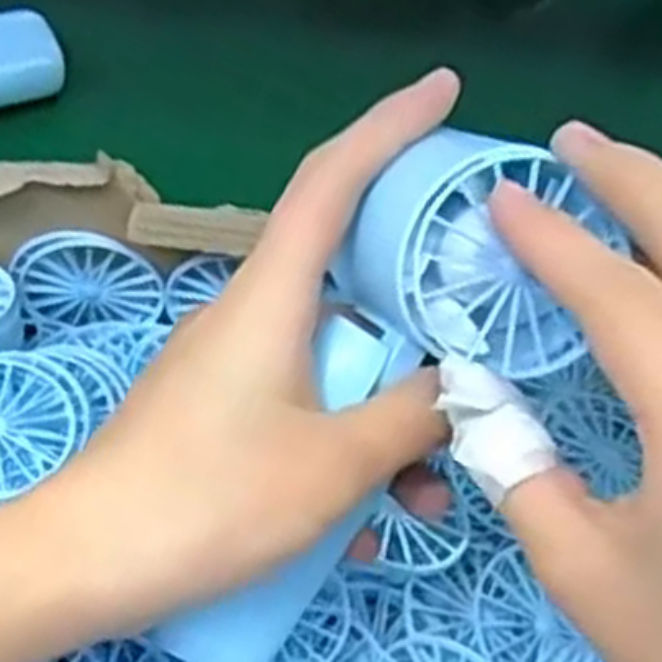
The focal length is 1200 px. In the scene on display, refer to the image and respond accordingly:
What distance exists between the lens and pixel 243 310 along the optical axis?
0.927 feet

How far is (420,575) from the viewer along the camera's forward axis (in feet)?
1.23

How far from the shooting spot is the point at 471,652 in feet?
1.20

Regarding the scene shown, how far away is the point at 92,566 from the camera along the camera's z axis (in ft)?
0.84

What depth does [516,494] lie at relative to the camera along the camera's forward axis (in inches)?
10.46

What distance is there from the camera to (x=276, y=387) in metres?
0.28

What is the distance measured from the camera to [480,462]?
0.890 ft

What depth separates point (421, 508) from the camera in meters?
0.32

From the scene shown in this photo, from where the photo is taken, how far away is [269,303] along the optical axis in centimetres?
28.5

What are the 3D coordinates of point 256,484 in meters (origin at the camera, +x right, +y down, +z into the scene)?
(-0.017, 0.035, 0.270)

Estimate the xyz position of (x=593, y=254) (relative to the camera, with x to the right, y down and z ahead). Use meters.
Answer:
(0.054, -0.016, 0.261)

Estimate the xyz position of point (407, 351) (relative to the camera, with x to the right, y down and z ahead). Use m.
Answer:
(0.018, 0.005, 0.305)
